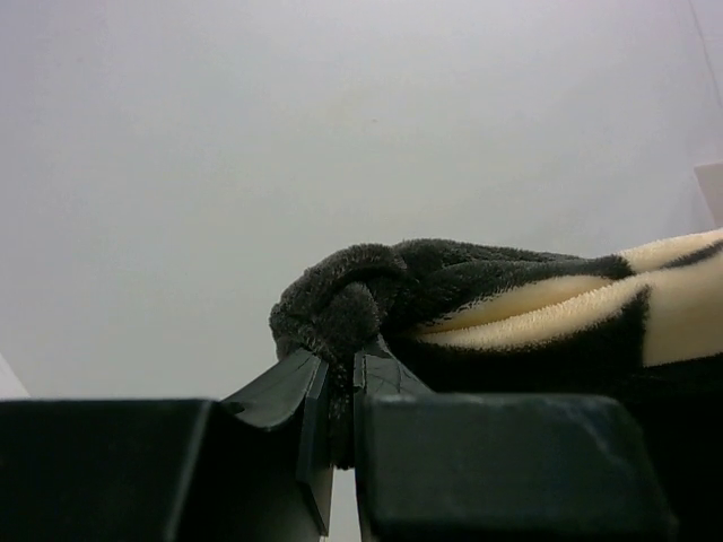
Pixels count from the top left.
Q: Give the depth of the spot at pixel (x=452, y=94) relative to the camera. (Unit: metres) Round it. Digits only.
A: 0.74
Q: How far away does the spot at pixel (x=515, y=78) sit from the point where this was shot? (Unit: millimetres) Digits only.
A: 760
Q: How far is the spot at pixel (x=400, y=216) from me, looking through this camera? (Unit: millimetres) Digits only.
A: 728
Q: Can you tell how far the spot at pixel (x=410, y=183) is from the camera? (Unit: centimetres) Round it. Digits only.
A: 73
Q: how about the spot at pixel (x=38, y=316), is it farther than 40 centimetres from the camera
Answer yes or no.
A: yes
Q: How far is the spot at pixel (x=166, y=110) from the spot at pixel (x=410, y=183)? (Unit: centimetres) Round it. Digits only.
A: 39
